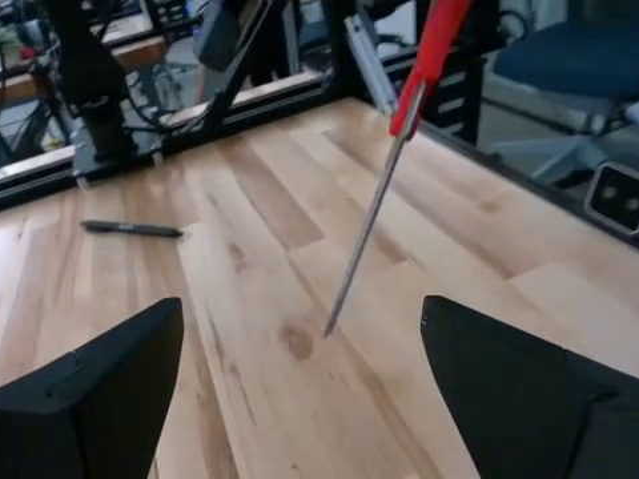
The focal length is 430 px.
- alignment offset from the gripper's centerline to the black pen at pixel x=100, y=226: left by 20.6 cm, down by 9.5 cm
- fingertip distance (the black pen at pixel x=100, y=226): 43.6 cm
